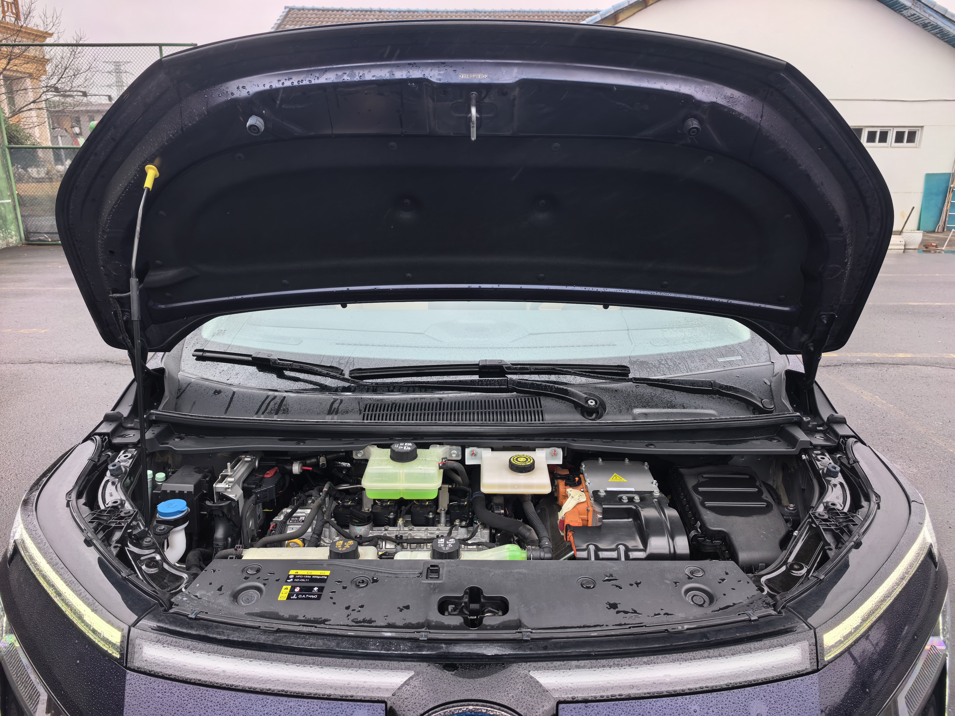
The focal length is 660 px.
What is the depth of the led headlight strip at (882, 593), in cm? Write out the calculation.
Edge pixels: (932, 530), (824, 660)
Actual span ~ 27.4 cm
Span in the image = sqrt((932 - 824)**2 + (660 - 530)**2) = 169 px
Depth = focal length * actual span / span in the image = 660 * 27.4 / 169 = 107.0 cm
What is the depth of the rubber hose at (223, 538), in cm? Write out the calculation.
Edge pixels: (216, 515), (214, 556)
Actual span ~ 7.4 cm
Span in the image = sqrt((216 - 214)**2 + (556 - 515)**2) = 41 px
Depth = focal length * actual span / span in the image = 660 * 7.4 / 41 = 119.1 cm
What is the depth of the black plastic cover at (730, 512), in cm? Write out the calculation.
Edge pixels: (680, 515), (782, 515)
Actual span ~ 20.8 cm
Span in the image = 782 - 680 = 102 px
Depth = focal length * actual span / span in the image = 660 * 20.8 / 102 = 134.6 cm
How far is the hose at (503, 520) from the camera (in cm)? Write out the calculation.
Edge pixels: (471, 474), (538, 545)
Actual span ~ 17.7 cm
Span in the image = sqrt((538 - 471)**2 + (545 - 474)**2) = 98 px
Depth = focal length * actual span / span in the image = 660 * 17.7 / 98 = 119.2 cm
